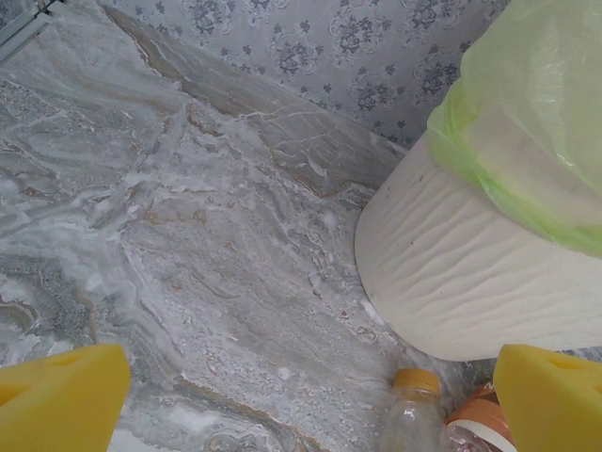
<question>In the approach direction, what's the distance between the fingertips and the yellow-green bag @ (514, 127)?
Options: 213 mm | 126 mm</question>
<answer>126 mm</answer>
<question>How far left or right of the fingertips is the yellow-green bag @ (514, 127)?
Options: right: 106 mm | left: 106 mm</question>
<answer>right: 106 mm</answer>
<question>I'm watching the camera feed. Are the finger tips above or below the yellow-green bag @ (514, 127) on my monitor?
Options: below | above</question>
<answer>below</answer>
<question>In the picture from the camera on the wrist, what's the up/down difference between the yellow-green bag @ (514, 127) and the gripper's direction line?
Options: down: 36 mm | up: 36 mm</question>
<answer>up: 36 mm</answer>
